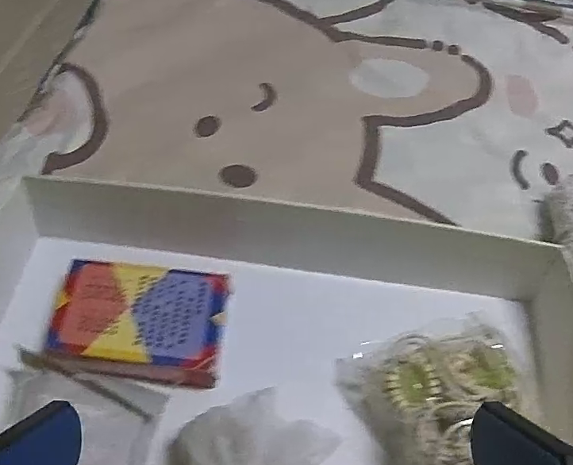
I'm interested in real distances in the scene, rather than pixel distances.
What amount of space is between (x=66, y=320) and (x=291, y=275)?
0.130m

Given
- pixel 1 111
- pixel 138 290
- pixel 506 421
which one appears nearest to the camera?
pixel 506 421

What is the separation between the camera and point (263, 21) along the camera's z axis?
1.646 ft

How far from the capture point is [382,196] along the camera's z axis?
1.312ft

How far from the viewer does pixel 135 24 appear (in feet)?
1.552

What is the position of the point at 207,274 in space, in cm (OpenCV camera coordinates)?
(-4.2, 2.2, 31.8)

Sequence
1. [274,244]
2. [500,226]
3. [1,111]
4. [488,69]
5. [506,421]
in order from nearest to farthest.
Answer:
[506,421] < [274,244] < [500,226] < [1,111] < [488,69]

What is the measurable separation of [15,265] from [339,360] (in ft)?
0.632

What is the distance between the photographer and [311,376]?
0.303 m

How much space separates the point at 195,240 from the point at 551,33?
39.6cm

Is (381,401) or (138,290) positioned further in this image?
(138,290)

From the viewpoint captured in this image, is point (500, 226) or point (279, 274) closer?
point (279, 274)

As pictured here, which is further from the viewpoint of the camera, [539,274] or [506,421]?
[539,274]

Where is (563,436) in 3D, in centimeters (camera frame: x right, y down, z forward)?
(14.4, 10.4, 27.1)

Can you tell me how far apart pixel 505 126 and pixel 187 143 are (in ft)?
0.815

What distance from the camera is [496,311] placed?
340 millimetres

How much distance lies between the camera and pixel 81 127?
15.93 inches

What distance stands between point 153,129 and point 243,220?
0.134 meters

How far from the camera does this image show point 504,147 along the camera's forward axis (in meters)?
0.435

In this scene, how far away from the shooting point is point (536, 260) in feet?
1.056

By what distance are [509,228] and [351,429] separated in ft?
0.619

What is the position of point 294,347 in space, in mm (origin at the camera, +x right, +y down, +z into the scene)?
(5, 61, 314)

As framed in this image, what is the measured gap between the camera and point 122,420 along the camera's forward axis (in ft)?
0.853
